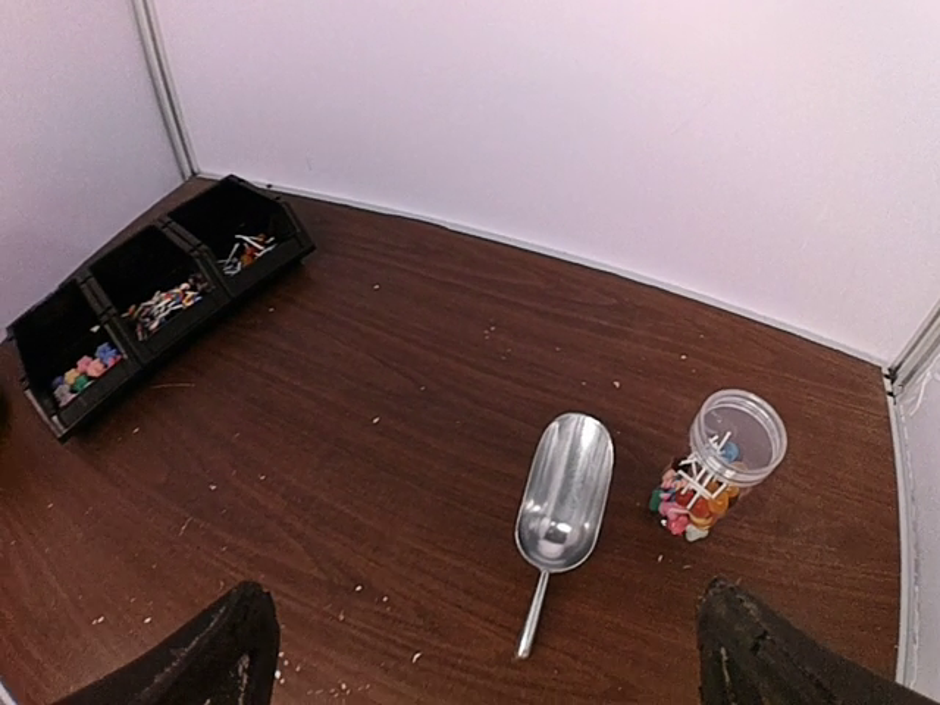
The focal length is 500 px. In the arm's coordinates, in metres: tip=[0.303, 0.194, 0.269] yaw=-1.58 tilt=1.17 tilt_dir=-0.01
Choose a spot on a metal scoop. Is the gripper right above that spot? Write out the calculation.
Metal scoop: pixel (573, 463)
Spot straight below the gripper: (481, 694)
Offset right in the picture: about 0.066 m
Offset up in the picture: about 0.151 m
Picture right, in the arm's axes = (cos(yaw), sin(yaw)) = (cos(-1.58), sin(-1.58)) = (-0.009, -1.000)
Picture up, in the arm's axes = (-sin(yaw), cos(yaw)) = (1.000, -0.009)
Move = offset right * picture right + offset up * picture up = 0.066 * (-0.009, -1.000) + 0.151 * (1.000, -0.009) = (0.150, -0.067) m
New position = tip + move = (0.303, 0.194) + (0.150, -0.067) = (0.453, 0.127) m
Distance to move = sqrt(0.150^2 + (-0.067)^2) = 0.164 m
Lined up (within 0.02 m)? 0.164 >= 0.02, so no
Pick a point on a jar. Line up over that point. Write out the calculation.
Jar: pixel (736, 434)
Spot straight below the gripper: (481, 694)
Offset right in the picture: about 0.178 m
Offset up in the picture: about 0.146 m
Picture right, in the arm's axes = (cos(yaw), sin(yaw)) = (cos(-1.58), sin(-1.58)) = (-0.009, -1.000)
Picture up, in the arm's axes = (-sin(yaw), cos(yaw)) = (1.000, -0.009)
Move = offset right * picture right + offset up * picture up = 0.178 * (-0.009, -1.000) + 0.146 * (1.000, -0.009) = (0.144, -0.179) m
New position = tip + move = (0.303, 0.194) + (0.144, -0.179) = (0.447, 0.015) m
Distance to move = sqrt(0.144^2 + (-0.179)^2) = 0.230 m
Lined up already (within 0.02 m)? 0.230 >= 0.02, so no
